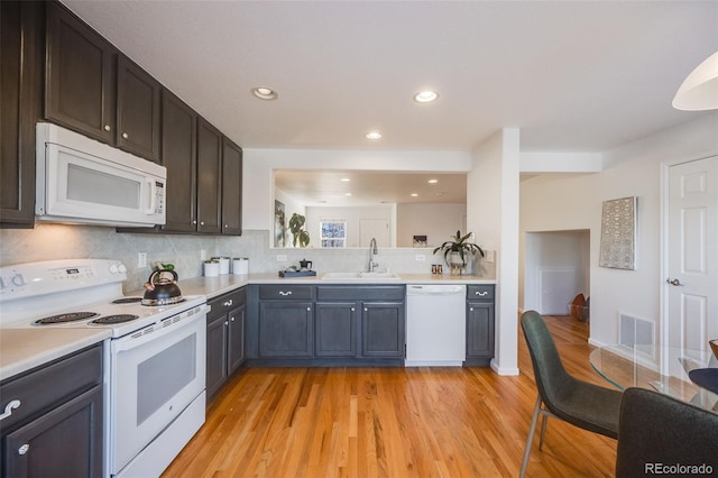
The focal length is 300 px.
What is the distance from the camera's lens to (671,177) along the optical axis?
2.79m

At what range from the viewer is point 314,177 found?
509cm

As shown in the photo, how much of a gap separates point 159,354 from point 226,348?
0.93 m

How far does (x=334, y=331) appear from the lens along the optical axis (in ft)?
9.57

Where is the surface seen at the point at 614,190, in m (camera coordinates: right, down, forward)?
(2.94, -0.56, 3.41)

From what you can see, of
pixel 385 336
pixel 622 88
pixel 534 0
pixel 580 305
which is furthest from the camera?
pixel 580 305

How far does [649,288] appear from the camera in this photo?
301 cm

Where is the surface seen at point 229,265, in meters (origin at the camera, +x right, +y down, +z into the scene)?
(-1.47, 0.30, 3.36)

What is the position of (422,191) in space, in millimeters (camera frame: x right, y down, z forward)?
(1341, -1008, 6258)

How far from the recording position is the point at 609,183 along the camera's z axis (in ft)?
11.4

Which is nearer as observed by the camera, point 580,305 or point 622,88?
point 622,88

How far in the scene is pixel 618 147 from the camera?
3332mm

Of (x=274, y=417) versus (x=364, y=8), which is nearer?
(x=364, y=8)

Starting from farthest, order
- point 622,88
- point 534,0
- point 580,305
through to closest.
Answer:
point 580,305, point 622,88, point 534,0

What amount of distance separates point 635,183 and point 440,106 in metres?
2.51

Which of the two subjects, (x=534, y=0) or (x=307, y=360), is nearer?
(x=534, y=0)

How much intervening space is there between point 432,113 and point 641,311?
300 centimetres

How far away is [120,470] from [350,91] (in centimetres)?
243

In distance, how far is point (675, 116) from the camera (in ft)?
8.25

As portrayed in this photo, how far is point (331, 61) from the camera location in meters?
1.75

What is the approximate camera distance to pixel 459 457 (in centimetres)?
174

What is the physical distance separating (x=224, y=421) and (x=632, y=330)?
4.02m

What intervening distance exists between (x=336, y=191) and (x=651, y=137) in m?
4.83
